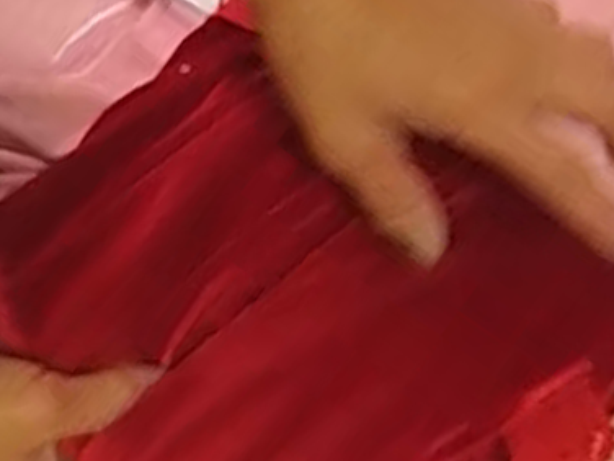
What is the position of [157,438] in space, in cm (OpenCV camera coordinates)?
(-5.7, 7.9, 43.8)

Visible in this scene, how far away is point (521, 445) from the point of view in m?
0.439

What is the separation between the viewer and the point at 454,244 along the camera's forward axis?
438 mm

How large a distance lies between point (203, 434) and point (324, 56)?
0.484ft

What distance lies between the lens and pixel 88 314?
0.458m

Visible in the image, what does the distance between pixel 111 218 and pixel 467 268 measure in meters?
0.143

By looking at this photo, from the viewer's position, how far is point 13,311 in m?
0.460

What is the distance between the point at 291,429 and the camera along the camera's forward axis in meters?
0.427

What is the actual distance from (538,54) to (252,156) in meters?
0.118

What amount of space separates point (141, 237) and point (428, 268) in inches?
4.53

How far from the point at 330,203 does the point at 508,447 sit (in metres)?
0.112

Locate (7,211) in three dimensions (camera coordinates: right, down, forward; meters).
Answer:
(-0.126, -0.008, 0.481)

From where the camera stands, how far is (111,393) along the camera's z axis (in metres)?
0.439

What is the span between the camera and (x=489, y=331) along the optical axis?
0.431m

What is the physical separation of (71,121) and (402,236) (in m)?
0.177

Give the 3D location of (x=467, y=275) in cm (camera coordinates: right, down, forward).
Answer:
(5.9, 1.7, 43.6)

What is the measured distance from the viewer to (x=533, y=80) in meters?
0.415

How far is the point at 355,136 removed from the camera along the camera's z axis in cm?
40.5
